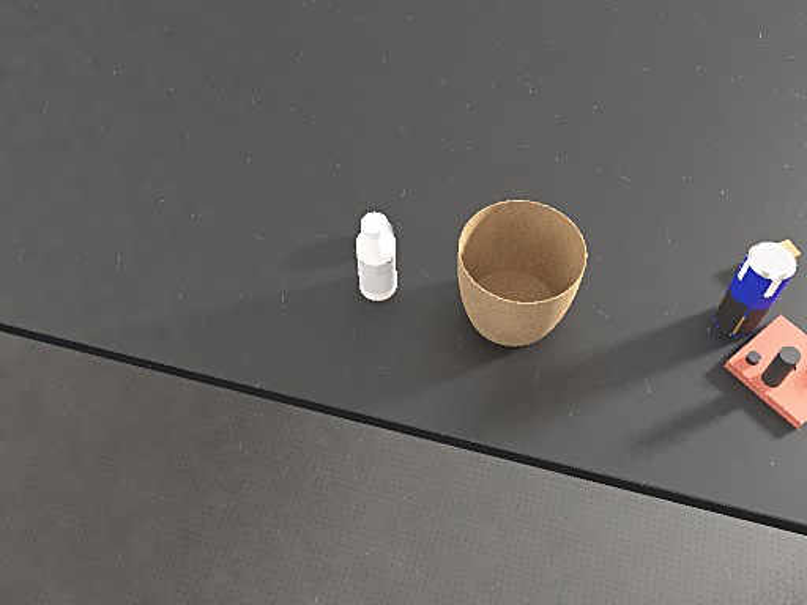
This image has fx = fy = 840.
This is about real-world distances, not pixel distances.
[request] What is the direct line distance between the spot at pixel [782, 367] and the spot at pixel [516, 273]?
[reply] 0.335 m.
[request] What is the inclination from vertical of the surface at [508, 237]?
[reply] 7 deg.
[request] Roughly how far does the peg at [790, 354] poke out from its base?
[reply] 0.059 m.
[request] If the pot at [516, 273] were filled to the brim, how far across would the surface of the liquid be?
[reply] 0.143 m.
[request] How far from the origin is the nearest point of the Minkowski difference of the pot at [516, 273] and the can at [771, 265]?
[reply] 0.179 m.
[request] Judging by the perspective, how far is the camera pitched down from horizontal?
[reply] 57 deg.
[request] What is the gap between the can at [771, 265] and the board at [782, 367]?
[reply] 0.006 m.
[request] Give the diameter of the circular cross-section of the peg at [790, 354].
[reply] 0.023 m.
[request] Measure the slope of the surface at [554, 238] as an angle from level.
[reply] 86 deg.
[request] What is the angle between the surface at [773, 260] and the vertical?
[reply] 90 deg.
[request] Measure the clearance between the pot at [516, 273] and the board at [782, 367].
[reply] 0.201 m.
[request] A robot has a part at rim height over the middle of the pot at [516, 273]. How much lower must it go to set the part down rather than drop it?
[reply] 0.121 m.
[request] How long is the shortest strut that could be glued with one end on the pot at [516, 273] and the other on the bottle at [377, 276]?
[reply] 0.078 m.
